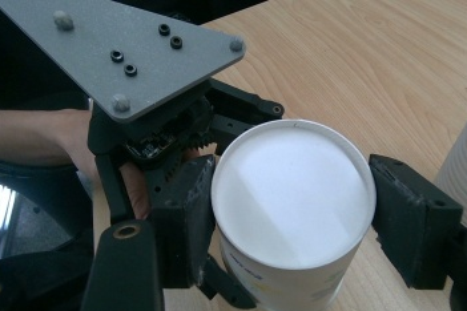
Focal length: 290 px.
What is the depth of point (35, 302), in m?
0.278
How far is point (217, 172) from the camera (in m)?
0.088
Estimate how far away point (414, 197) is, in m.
0.072
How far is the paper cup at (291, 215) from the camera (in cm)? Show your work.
Physical size: about 4.5 cm
Edges: (214, 178), (357, 247)
Size in pixels = sqrt((357 - 214)^2 + (247 - 178)^2) = 159 px
Distance = focal length * physical size / size in pixels = 290 * 4.5 / 159 = 8.2 cm
